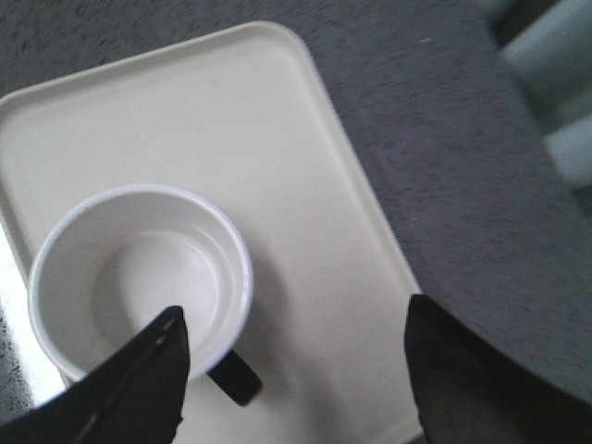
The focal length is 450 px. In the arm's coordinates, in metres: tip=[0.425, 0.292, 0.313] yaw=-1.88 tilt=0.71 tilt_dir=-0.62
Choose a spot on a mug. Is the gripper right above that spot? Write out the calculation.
Mug: pixel (142, 249)
Going straight down, the gripper lands at: (231, 351)
Offset right in the image ≈ -0.058 m
Offset up in the image ≈ 0.062 m
Image right, in the arm's axes = (cos(yaw), sin(yaw)) = (cos(-1.88), sin(-1.88)) = (-0.304, -0.953)
Image up, in the arm's axes = (-sin(yaw), cos(yaw)) = (0.953, -0.304)
Move = offset right × image right + offset up × image up = -0.058 × (-0.304, -0.953) + 0.062 × (0.953, -0.304) = (0.077, 0.036) m
Target = tip + move = (0.425, 0.292) + (0.077, 0.036) = (0.502, 0.328) m
Length of the move = √(0.077² + 0.036²) = 0.085 m
Lined up (within 0.02 m)? 0.085 ≥ 0.02, so no
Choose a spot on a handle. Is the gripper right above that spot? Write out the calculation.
Handle: pixel (231, 374)
Going straight down, the gripper lands at: (231, 351)
Offset right in the image ≈ -0.003 m
Offset up in the image ≈ -0.013 m
Image right, in the arm's axes = (cos(yaw), sin(yaw)) = (cos(-1.88), sin(-1.88)) = (-0.304, -0.953)
Image up, in the arm's axes = (-sin(yaw), cos(yaw)) = (0.953, -0.304)
Move = offset right × image right + offset up × image up = -0.003 × (-0.304, -0.953) + (-0.013) × (0.953, -0.304) = (-0.011, 0.007) m
Target = tip + move = (0.425, 0.292) + (-0.011, 0.007) = (0.414, 0.299) m
Length of the move = √((-0.011)² + 0.007²) = 0.013 m
Lined up (within 0.02 m)? 0.013 < 0.02, so yes
